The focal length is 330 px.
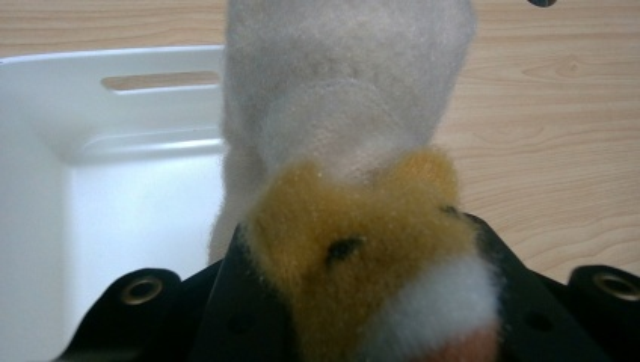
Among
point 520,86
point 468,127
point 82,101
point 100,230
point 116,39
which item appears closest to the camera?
point 82,101

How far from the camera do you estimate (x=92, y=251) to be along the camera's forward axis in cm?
24.0

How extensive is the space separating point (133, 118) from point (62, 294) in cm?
13.5

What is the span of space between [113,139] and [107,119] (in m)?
0.020

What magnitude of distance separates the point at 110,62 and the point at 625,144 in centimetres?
46.9

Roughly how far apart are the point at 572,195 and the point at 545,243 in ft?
0.198

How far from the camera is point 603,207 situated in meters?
0.322

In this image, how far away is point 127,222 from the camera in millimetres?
248

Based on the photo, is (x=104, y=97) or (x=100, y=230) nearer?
(x=104, y=97)

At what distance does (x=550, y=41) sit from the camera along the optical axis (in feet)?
1.161

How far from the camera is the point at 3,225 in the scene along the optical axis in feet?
0.609

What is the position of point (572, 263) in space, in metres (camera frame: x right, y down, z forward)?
(0.236, 0.077, 0.304)

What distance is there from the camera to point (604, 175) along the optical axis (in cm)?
33.0

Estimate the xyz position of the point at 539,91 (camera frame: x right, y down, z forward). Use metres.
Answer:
(0.228, -0.094, 0.338)

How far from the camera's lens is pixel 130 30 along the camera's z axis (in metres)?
0.279

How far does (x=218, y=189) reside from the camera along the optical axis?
0.868 feet

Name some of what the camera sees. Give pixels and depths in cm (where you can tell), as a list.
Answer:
- plush toy [355,187]
- table [544,136]: 32.7 cm
- white bin [113,151]: 25.6 cm

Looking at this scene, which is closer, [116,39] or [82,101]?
[82,101]
